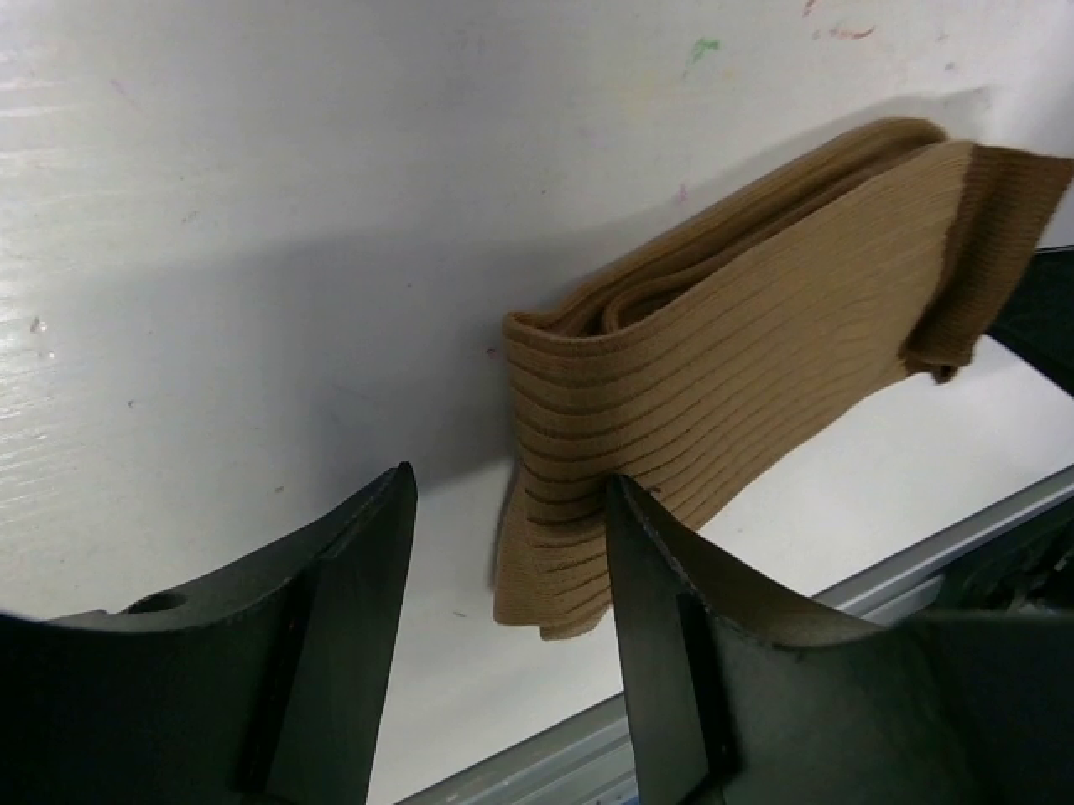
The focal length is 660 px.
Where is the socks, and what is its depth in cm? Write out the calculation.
Position in the image: (739, 403)
Edges: (507, 501), (1011, 149)
Span in the image = √((1011 - 507)² + (501 - 149)²) = 615 px
Physical span ≈ 15.1 cm
Depth = focal length · physical span / span in the image = 660 · 15.1 / 615 = 16.2 cm
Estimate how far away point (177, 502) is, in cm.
13.4
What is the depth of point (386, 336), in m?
0.138
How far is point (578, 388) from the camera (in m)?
0.139
